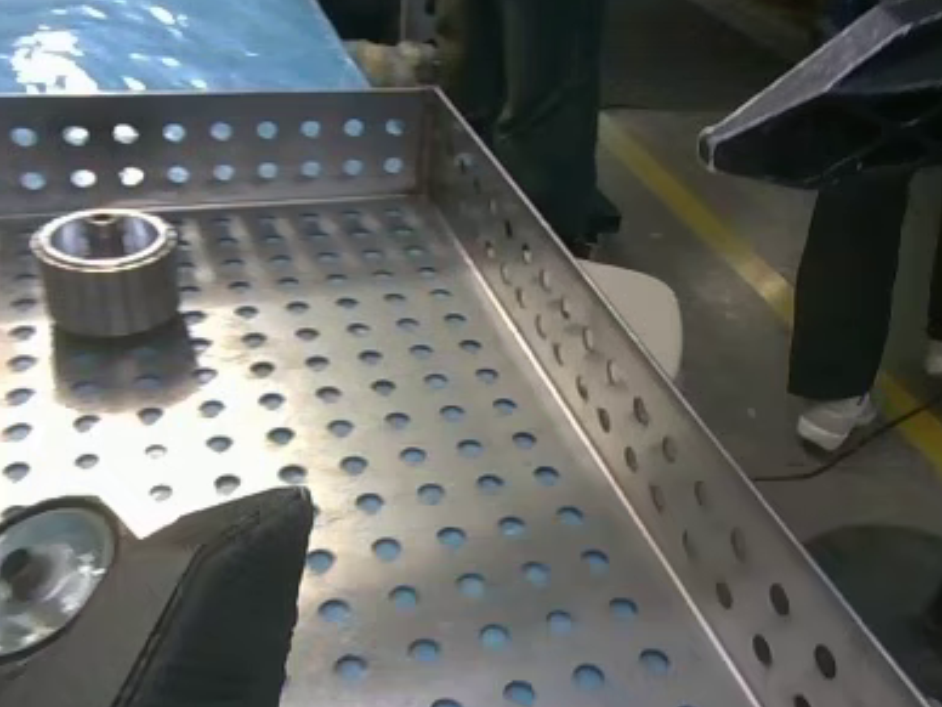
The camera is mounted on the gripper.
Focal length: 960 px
Would the metal roller at [108, 258] go between two walls 2.5 centimetres apart?
No.
What's the depth to the metal roller at [108, 258]?
~27.4 centimetres.
